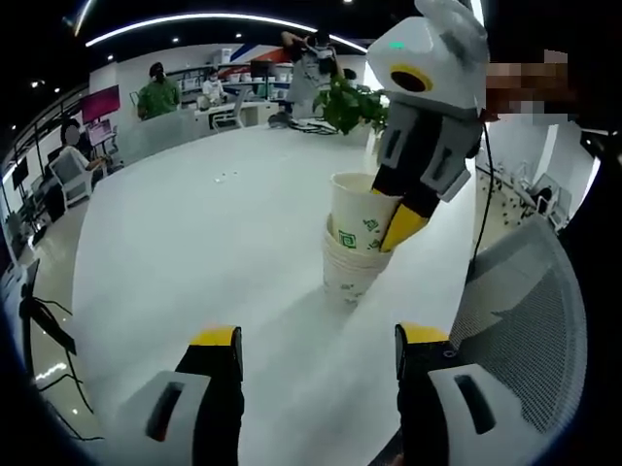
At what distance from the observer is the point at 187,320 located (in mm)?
205

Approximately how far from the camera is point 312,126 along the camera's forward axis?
1.071 meters

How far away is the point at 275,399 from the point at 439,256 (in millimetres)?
344

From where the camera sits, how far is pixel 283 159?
2.037ft

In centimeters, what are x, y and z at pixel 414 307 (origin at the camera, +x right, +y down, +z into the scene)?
(13.4, 10.0, 24.9)

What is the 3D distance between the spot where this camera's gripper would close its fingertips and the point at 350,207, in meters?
0.097

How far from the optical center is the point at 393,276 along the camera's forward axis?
0.291 metres

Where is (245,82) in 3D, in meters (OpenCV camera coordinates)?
(-1.416, -3.021, 3.065)

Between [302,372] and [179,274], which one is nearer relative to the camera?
[302,372]

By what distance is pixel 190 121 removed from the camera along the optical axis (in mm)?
796

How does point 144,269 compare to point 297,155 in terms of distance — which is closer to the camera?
point 144,269

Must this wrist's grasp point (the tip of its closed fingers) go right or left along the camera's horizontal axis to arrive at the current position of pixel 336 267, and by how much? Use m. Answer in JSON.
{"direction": "right", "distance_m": 0.023}

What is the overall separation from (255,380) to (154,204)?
1.532ft

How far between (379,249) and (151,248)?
377 millimetres

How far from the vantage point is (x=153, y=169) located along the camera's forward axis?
56.3 cm

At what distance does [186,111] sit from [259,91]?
289.9cm

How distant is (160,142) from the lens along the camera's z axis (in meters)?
0.707

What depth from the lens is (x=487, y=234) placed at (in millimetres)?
1712

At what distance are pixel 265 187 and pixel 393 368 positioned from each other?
435mm

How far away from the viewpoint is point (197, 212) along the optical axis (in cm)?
37.7

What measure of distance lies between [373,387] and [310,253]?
210mm

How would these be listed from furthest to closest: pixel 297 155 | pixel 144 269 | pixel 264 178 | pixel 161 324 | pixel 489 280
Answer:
pixel 297 155 > pixel 264 178 > pixel 489 280 > pixel 144 269 > pixel 161 324

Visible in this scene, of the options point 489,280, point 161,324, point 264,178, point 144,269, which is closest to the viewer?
point 161,324

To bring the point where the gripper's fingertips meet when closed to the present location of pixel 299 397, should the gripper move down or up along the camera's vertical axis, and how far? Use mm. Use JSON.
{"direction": "down", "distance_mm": 113}

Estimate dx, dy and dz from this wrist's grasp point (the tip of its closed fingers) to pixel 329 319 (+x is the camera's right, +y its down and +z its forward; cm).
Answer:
(1.8, 5.2, 10.8)

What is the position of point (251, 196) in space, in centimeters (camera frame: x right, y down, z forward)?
(-14.4, -8.4, 43.1)

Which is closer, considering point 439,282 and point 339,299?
point 339,299
